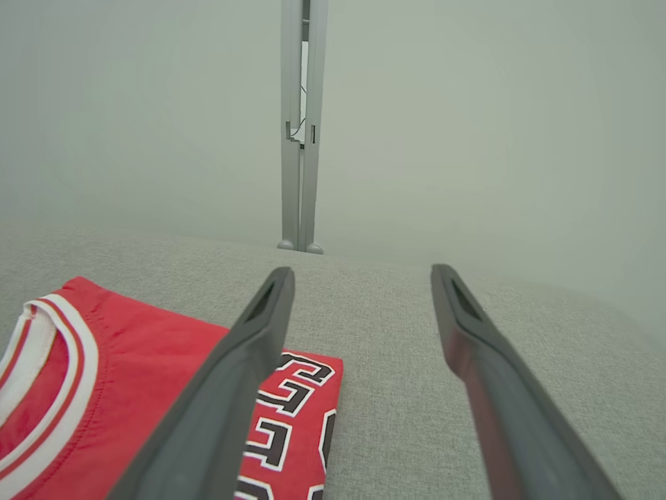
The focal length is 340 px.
Distance to pixel 428,37 exceeds distance to pixel 416,418 by how much? No need to be exact. Answer: Around 34 cm.
What's the distance between pixel 416,418 and pixel 216,414? No need to be exact. Answer: Around 23 cm.
Say the depth of pixel 24,153. No need to be exact. Answer: Around 82 cm.
Compare pixel 227,87 with pixel 136,207: which one is closer to the camera? Answer: Pixel 227,87.
At what distance from the camera does pixel 660,123 appear? No need to be exact. Answer: Around 58 cm.
